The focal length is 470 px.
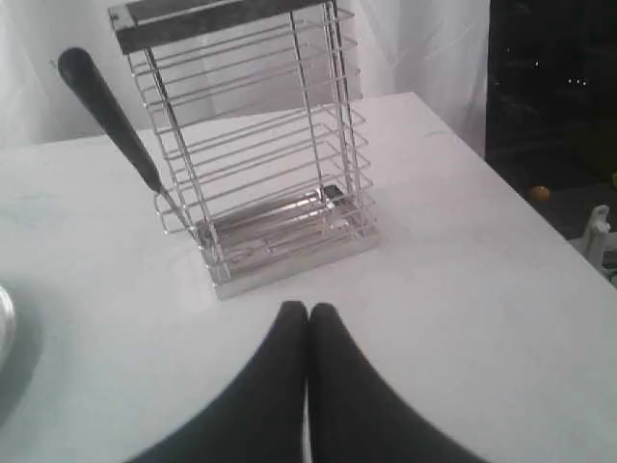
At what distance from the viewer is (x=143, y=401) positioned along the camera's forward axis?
1.049ft

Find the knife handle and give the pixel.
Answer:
[105, 112]

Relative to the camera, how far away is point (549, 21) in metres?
1.682

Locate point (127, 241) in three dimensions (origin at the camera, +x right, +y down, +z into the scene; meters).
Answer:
(-0.182, 0.032, 0.483)

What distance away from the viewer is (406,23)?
0.786 metres

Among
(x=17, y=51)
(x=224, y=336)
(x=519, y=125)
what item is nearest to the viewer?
(x=224, y=336)

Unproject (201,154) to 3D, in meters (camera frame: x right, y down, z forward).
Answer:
(-0.142, -0.075, 0.638)

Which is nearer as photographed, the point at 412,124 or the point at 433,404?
the point at 433,404

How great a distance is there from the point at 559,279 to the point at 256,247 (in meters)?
0.252

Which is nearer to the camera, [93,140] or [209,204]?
[209,204]

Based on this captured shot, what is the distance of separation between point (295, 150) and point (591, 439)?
413 millimetres

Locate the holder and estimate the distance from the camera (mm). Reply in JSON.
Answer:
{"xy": [259, 163], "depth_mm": 571}

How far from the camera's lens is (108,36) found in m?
0.694

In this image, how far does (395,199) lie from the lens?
1.609 ft

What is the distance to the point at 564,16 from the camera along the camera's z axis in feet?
5.473

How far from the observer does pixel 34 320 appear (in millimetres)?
400

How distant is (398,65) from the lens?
819 millimetres

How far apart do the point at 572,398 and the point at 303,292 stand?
19.6 cm

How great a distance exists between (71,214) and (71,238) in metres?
0.053
